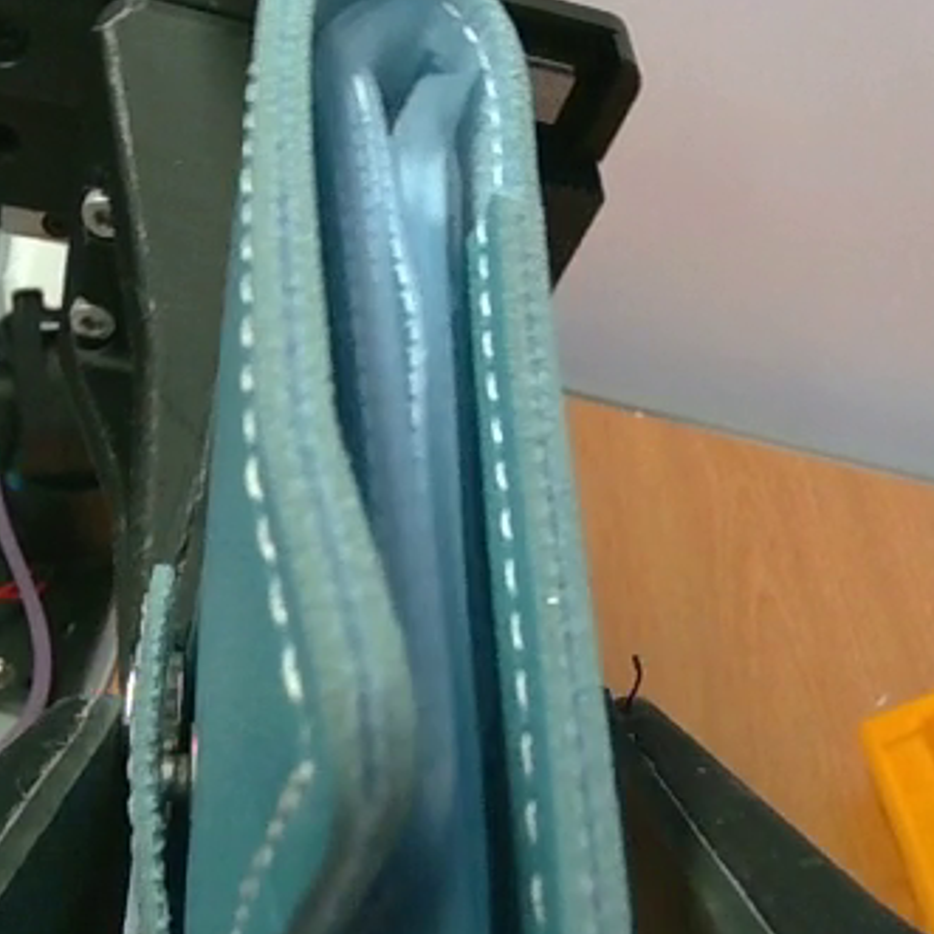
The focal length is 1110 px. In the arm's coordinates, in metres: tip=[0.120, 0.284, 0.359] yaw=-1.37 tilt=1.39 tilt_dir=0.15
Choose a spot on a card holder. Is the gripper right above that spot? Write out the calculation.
Card holder: at (402, 878)
Going straight down, the gripper lands at: (354, 757)
Gap right in the picture: about -0.005 m, after correcting for the viewing angle (in raw pixels, the point is right of the landing spot)
Gap up in the picture: about -0.029 m
Picture right, in the arm's axes = (cos(yaw), sin(yaw)) = (cos(-1.37), sin(-1.37)) = (0.199, -0.980)
Picture up, in the arm's axes = (-sin(yaw), cos(yaw)) = (0.980, 0.199)
Move = gap right * picture right + gap up * picture up = -0.005 * (0.199, -0.980) + (-0.029) * (0.980, 0.199) = (-0.029, -0.001) m
Goal = tip + move = (0.120, 0.284) + (-0.029, -0.001) = (0.091, 0.283) m
Distance to move = sqrt((-0.029)^2 + (-0.001)^2) = 0.029 m
Lined up (within 0.02 m)? 0.029 >= 0.02, so no
